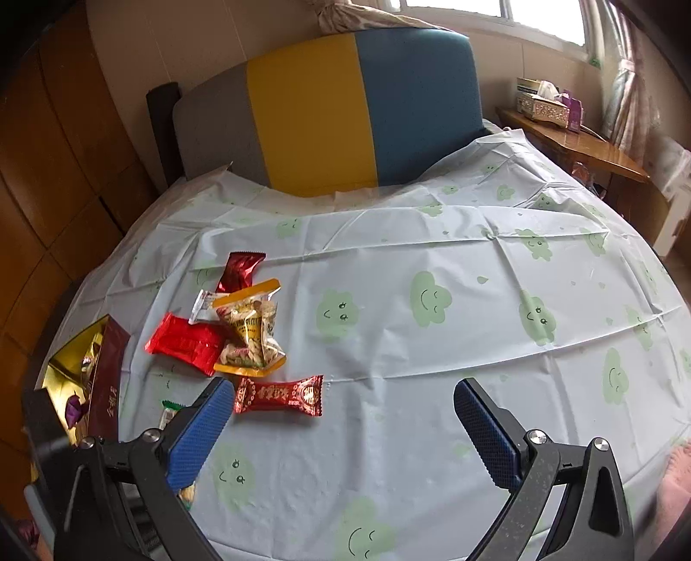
### Estimate depth: the red candy at 280,394. Use cm. Round it. Number only.
21

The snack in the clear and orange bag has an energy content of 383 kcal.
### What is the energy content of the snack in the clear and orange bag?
383 kcal

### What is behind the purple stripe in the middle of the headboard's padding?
The middle stripe is yellow, not purple.

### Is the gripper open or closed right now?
The gripper is open, with its two jaws wide apart.

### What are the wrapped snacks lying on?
A white sheet with smiling green shapes

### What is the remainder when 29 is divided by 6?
The remainder is 5, because 6 times 4 is 24 and 29 minus 24 is 5.

